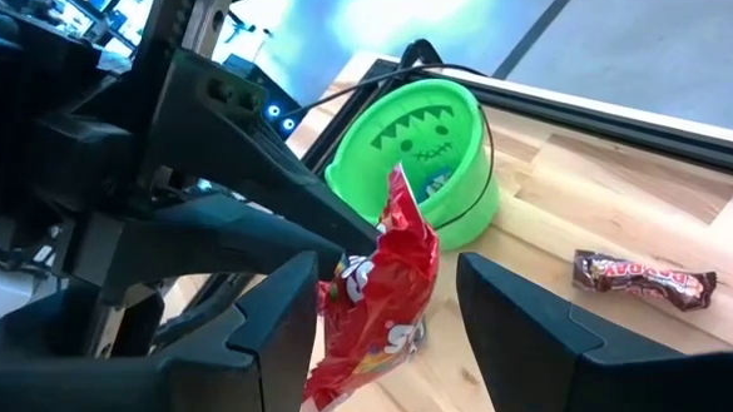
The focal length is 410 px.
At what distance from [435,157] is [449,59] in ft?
5.370

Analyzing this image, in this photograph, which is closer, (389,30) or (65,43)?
(65,43)

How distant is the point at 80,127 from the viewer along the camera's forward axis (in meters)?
0.105

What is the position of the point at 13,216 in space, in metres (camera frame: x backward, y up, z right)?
(-0.109, -0.003, -0.097)

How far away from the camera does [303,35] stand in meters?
3.094

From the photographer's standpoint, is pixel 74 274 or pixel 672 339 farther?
pixel 672 339

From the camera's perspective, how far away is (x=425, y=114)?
45.2 cm

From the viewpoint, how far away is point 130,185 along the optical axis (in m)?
0.121

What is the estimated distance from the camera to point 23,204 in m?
0.109

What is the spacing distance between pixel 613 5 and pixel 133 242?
1.920 metres

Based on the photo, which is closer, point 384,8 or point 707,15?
point 707,15

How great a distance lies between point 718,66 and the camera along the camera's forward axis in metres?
1.216

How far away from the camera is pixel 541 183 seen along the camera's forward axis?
17.32 inches

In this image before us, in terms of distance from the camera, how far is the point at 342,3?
3.007 m

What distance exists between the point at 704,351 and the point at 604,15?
1.643 meters

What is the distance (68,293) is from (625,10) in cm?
189.2

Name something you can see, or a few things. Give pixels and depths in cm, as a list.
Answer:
- packet (381,289): 10.0 cm

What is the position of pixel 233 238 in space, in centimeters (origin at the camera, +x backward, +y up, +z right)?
(-12.1, -1.0, -4.0)
